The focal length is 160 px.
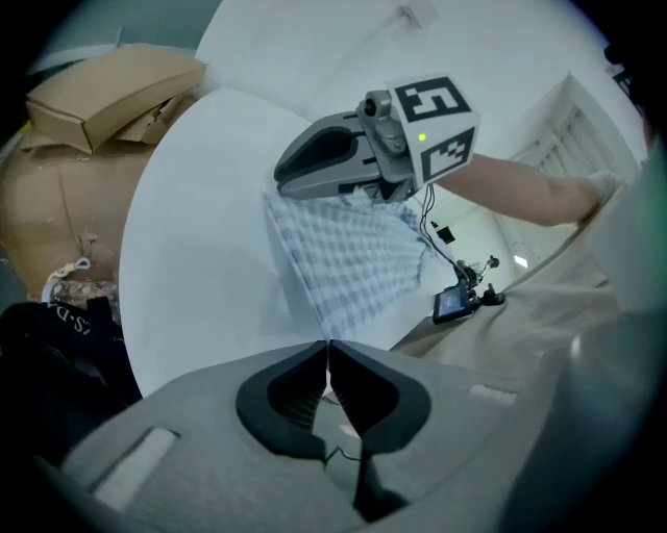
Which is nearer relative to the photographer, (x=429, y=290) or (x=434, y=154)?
(x=434, y=154)

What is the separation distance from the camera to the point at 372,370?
0.065 metres

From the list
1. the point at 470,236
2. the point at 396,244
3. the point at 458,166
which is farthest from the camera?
the point at 470,236

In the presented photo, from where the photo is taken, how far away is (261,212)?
0.153 meters

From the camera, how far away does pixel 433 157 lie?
10.1cm

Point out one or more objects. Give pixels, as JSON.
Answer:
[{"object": "pants", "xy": [344, 250]}]

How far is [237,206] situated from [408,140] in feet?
0.523

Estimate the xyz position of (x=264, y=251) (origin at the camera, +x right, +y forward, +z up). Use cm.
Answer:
(-6.1, 13.9, 1.2)

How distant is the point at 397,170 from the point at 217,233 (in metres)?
0.166

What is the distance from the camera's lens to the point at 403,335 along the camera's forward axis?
0.726 ft

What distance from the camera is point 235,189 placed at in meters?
0.142

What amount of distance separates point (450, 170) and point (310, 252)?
0.164m

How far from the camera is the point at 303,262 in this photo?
0.507 feet

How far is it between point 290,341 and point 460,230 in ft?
17.479

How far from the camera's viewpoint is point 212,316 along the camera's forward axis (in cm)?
9.2

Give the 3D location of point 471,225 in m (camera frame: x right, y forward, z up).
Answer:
(4.039, 3.529, 1.114)

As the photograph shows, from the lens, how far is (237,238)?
126 mm

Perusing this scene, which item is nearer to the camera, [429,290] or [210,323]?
[210,323]
